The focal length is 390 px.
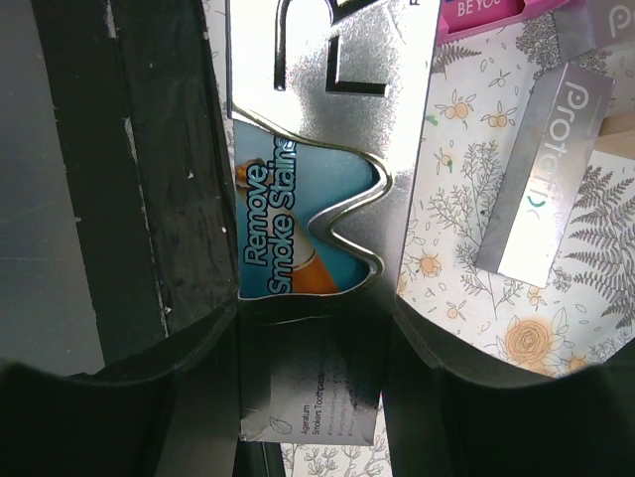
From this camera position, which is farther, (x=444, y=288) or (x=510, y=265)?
(x=444, y=288)

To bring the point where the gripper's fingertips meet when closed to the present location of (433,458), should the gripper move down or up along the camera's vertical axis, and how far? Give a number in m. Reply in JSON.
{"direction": "down", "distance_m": 0.020}

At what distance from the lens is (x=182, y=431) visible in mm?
66

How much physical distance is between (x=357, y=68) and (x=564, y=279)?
34.0 cm

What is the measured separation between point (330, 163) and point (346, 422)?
0.083 metres

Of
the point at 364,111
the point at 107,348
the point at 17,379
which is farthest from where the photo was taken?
the point at 107,348

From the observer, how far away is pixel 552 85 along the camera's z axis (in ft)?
0.984

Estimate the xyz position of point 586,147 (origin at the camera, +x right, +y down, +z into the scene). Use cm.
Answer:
(20.7, -7.3, 29.6)

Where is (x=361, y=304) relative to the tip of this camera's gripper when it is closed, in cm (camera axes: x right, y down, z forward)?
(1.4, -0.2, -3.9)

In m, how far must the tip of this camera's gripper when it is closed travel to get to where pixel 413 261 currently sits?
0.202

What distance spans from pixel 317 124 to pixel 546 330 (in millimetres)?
345

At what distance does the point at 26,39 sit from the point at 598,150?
18.65 inches

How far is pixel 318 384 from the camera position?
119 millimetres

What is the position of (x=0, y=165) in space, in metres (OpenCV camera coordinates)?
(-0.250, -0.061, 0.303)

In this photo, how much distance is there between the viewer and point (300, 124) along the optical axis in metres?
0.094

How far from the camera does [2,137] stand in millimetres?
301

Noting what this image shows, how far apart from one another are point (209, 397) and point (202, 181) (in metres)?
0.259

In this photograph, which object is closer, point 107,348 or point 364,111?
point 364,111

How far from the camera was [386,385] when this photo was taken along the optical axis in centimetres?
11.4

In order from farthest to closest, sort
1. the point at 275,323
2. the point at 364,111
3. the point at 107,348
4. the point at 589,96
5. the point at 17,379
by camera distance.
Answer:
1. the point at 107,348
2. the point at 589,96
3. the point at 275,323
4. the point at 364,111
5. the point at 17,379

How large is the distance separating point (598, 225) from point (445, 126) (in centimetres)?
16.5

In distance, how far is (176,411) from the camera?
0.063 meters

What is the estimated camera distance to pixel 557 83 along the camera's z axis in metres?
0.294

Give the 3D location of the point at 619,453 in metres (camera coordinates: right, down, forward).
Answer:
(0.024, 0.017, 0.031)

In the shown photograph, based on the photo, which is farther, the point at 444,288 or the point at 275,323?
the point at 444,288

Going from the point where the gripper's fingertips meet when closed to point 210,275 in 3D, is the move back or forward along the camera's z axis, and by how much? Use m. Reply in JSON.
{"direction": "forward", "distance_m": 0.175}

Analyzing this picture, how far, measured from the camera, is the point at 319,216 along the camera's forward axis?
0.101 metres
